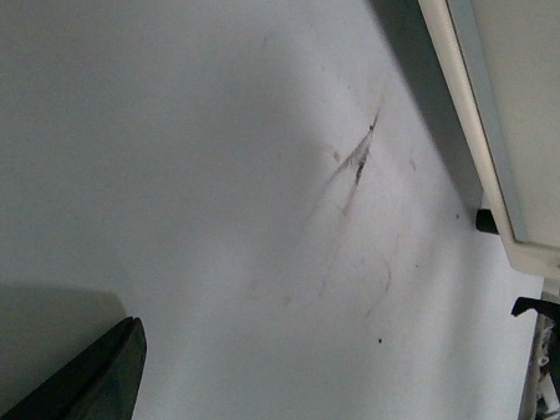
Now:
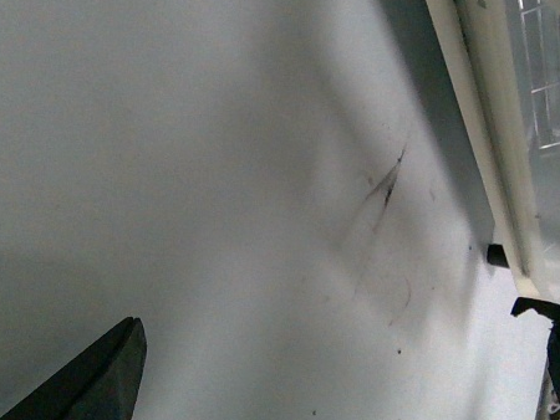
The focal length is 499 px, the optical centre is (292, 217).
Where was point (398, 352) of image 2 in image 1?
[379, 341]
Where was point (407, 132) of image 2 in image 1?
[380, 94]
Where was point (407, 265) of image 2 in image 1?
[386, 245]
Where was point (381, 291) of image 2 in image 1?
[356, 279]
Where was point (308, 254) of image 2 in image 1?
[260, 249]
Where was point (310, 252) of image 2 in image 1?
[263, 247]
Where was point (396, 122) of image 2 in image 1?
[366, 83]
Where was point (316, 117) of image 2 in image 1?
[261, 81]
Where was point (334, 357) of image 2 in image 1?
[301, 361]
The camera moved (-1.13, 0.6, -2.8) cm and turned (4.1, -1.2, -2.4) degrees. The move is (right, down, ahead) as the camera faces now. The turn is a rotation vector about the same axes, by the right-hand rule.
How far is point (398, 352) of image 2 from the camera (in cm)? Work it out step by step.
Same point in image 1: (379, 341)
Lens distortion: small
Corrected for the turn = (379, 341) rotated by (-4.1, 1.2, 2.4) degrees = (386, 384)
Disparity in y = 384 - 352 = 32 px
Pixels from centre = 384 - 217 = 167 px
Depth = (focal length * move down - pixels from centre * move ahead) / disparity = (499 * 0.6 - 167 * (-2.8)) / 32 = (299.4 - (-467.6)) / 32 = 767 / 32 = 24.0 cm
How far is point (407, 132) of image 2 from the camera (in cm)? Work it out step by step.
Same point in image 1: (380, 94)
Lens distortion: small
Corrected for the turn = (380, 94) rotated by (-4.1, 1.2, 2.4) degrees = (394, 135)
Disparity in x = 394 - 407 = -13 px
Pixels from centre = 394 - 292 = 102 px
Depth = (focal length * move right - pixels from centre * move ahead) / disparity = (499 * (-1.13) - 102 * (-2.8)) / (-13) = (-563.87 - (-285.6)) / (-13) = -278.27 / (-13) = 21.4 cm
